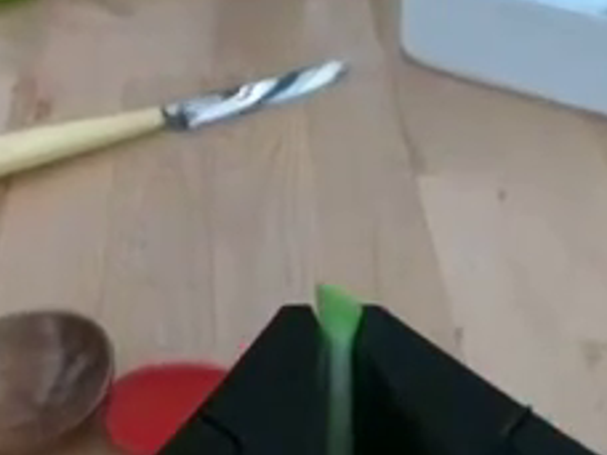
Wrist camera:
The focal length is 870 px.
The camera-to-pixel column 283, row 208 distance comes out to 15.3 in.
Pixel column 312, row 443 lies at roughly 2.8 in from the camera.
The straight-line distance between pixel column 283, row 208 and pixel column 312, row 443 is 12.6 in.
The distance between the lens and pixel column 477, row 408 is 3.0 in.
